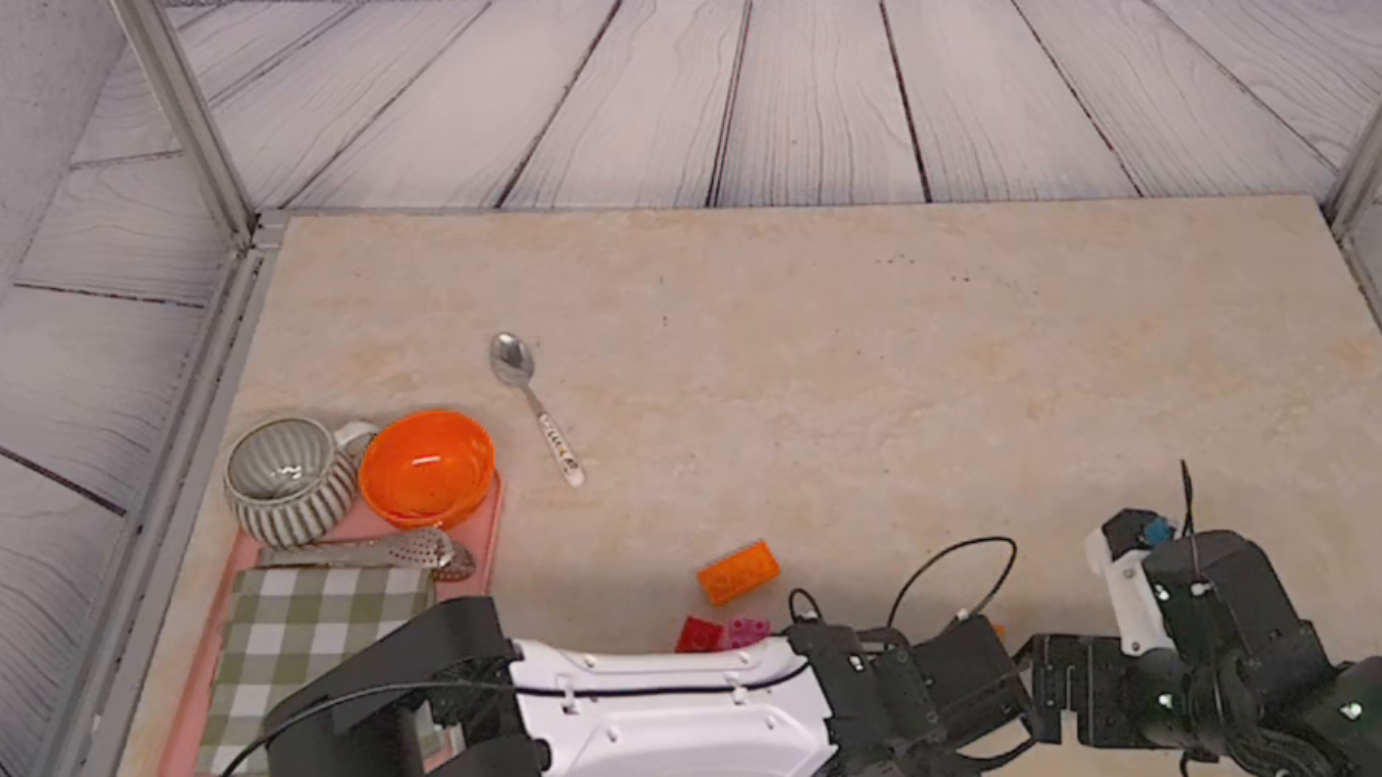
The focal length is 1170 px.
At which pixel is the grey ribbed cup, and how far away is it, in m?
(291, 479), 1.015 m
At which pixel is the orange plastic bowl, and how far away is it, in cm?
(424, 469), 99.9 cm
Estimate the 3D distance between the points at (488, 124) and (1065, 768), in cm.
79.4
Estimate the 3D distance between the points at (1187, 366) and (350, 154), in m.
0.87
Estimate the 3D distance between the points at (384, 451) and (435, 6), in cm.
41.4
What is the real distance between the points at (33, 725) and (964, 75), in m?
0.98
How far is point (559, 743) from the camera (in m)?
0.47
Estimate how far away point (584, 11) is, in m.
1.09
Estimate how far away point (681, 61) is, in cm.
113.5
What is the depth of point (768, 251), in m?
1.21
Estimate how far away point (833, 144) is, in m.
1.21
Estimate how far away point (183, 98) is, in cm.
113.0
